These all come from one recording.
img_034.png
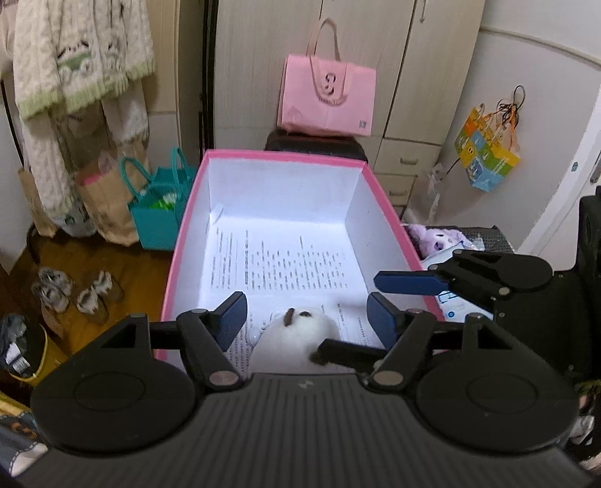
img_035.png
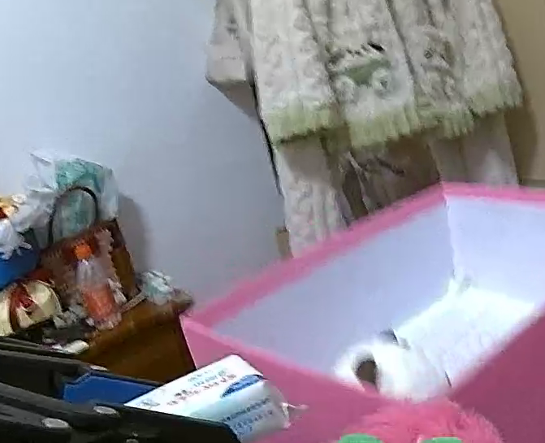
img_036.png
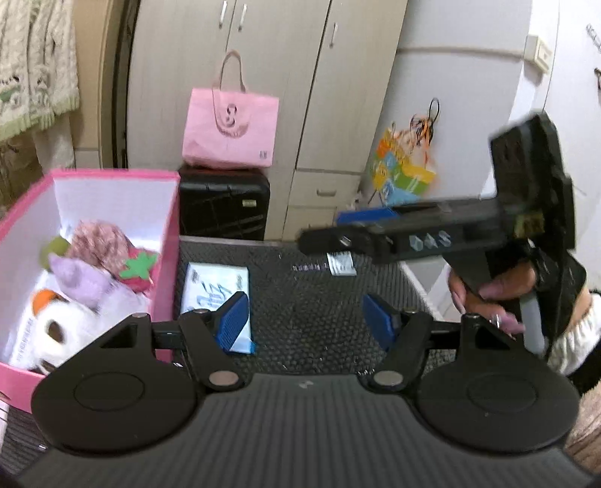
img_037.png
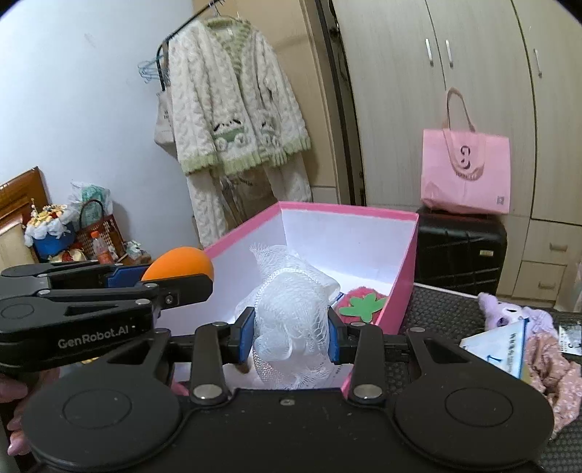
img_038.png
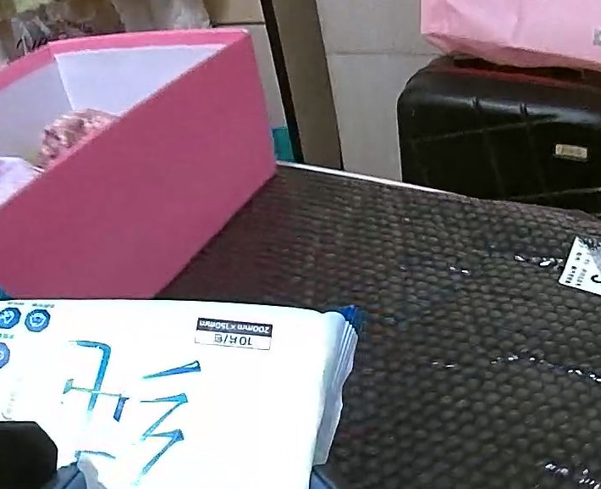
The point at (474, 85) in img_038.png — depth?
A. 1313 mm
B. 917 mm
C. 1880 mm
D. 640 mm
B
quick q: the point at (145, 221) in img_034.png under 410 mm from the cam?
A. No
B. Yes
A
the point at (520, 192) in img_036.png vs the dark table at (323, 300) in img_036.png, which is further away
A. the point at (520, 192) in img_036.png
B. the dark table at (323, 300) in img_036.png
B
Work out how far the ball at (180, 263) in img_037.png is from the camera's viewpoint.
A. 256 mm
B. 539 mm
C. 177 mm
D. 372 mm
C
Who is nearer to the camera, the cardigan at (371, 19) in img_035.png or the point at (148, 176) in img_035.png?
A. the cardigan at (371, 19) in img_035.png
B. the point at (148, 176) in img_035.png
A
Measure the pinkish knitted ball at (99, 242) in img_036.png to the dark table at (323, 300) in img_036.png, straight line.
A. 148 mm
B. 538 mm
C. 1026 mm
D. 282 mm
D
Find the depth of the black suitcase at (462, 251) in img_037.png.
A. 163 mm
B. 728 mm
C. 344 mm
B
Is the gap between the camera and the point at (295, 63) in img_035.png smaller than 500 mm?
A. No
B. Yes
A
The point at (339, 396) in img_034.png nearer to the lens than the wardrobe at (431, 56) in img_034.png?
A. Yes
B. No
A
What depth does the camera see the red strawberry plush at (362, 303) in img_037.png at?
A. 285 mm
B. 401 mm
A
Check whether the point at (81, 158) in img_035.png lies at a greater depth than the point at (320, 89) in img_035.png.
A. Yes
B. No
A
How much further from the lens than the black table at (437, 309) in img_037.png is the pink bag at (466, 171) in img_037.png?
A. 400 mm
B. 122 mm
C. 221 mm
A
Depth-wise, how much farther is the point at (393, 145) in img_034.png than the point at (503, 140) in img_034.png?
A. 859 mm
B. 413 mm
B
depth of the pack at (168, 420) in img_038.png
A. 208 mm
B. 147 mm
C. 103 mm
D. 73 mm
B
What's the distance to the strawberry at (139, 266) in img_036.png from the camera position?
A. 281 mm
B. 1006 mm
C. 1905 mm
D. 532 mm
A
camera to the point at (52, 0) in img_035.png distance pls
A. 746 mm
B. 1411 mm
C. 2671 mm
B
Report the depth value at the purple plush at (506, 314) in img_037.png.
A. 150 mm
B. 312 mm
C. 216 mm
C
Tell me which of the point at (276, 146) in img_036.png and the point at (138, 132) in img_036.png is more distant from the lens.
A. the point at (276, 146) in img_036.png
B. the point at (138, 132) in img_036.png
A
